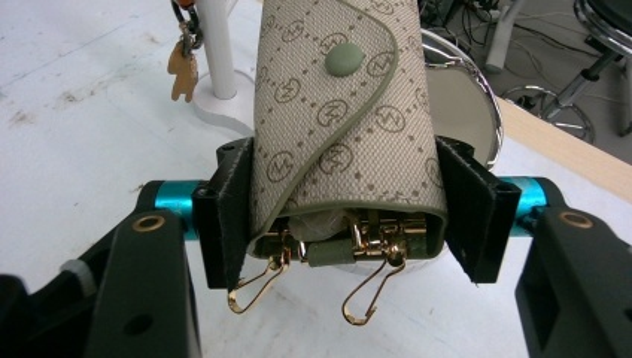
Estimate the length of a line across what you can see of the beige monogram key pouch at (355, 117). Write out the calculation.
True size: about 5.3 cm
Endpoints: (256, 119), (430, 117)
Size in pixels = sqrt((430 - 256)^2 + (119 - 117)^2) = 174 px
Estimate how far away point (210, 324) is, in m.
0.200
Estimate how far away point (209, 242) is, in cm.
7.9
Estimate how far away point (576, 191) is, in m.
0.283
